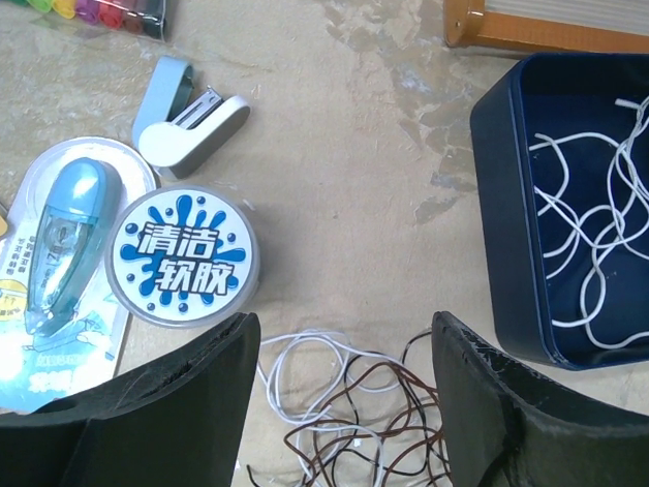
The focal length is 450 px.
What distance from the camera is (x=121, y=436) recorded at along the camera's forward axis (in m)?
0.067

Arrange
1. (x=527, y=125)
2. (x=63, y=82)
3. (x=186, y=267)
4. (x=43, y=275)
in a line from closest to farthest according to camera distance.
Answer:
(x=186, y=267)
(x=43, y=275)
(x=63, y=82)
(x=527, y=125)

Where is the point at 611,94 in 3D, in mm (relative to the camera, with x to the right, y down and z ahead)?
(216, -112, 313)

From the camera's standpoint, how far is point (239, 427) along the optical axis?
0.125 metres

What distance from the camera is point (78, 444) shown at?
0.057 m

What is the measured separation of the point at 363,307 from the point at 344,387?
4.9cm

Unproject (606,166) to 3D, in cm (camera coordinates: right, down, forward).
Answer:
(20.7, -5.6, 30.6)

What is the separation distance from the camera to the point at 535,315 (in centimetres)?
23.5

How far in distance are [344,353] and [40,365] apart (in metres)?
0.166

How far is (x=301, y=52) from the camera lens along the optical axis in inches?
11.60

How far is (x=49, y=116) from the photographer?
0.272 meters

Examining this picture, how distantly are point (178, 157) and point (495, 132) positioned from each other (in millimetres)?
187

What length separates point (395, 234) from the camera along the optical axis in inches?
11.22

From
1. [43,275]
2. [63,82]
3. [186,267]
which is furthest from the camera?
[63,82]

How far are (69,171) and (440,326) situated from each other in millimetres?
217

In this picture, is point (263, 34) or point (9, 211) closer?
point (9, 211)

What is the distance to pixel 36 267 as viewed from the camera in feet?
0.796

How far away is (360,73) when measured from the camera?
29.7 centimetres

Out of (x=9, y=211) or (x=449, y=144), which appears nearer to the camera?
(x=9, y=211)

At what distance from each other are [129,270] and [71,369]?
0.312 feet

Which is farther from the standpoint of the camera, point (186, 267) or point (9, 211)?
point (9, 211)

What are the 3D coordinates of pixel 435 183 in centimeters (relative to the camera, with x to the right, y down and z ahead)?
(7.5, -4.0, 29.2)

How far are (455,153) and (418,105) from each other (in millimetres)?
41
